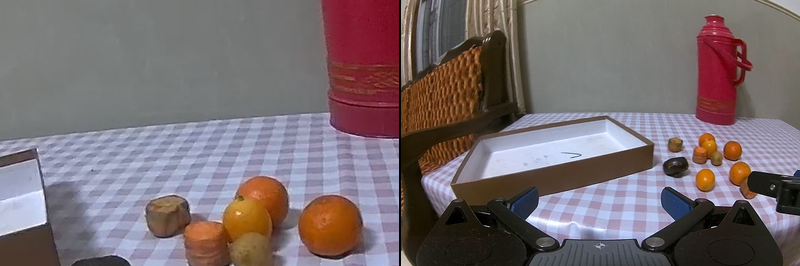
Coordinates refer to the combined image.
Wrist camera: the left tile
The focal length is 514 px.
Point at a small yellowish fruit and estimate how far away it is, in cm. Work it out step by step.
Location: (252, 255)
Edge pixels: (231, 258), (272, 250)
Apparent size = √((272 − 231)² + (258 − 250)²) = 42 px
Actual size ≈ 2.5 cm
Depth = focal length × actual size ÷ apparent size = 514 × 2.5 ÷ 42 = 30.6 cm
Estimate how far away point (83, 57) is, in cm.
72.1
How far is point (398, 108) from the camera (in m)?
0.498
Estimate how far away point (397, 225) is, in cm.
34.2
